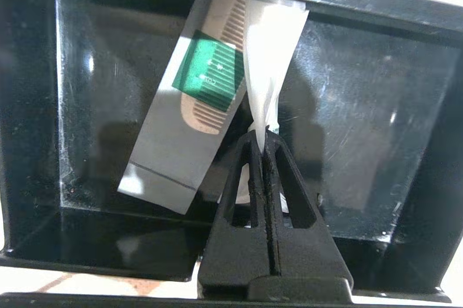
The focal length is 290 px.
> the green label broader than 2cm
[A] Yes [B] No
[A]
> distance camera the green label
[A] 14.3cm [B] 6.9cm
[A]
